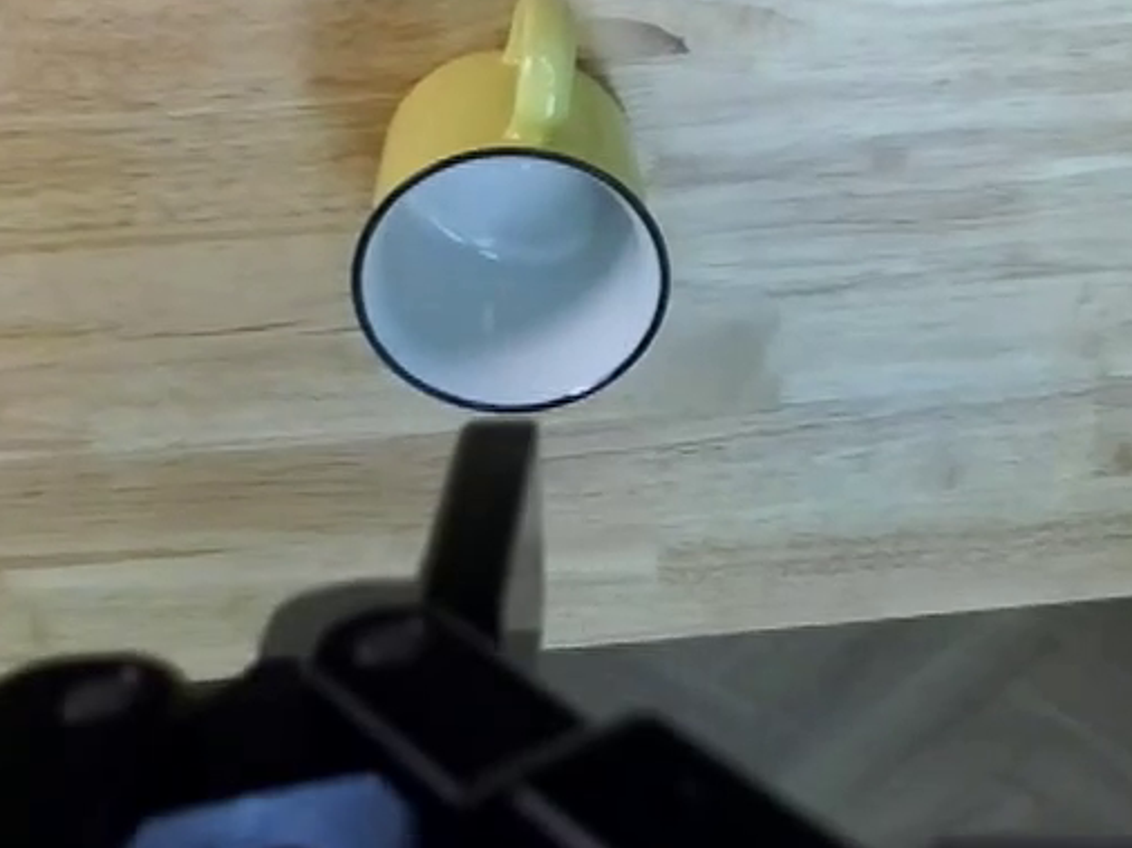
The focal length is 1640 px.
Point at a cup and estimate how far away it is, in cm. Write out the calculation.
Pixel: (508, 249)
Endpoints: (418, 83), (587, 393)
Span in the image = √((587 − 418)² + (393 − 83)²) = 353 px
Real span ≈ 11.3 cm
Distance from the camera = focal length × real span ÷ span in the image = 1640 × 11.3 ÷ 353 = 52.5 cm
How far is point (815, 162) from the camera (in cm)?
58.5
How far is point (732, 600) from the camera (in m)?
0.697
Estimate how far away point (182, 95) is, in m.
0.548
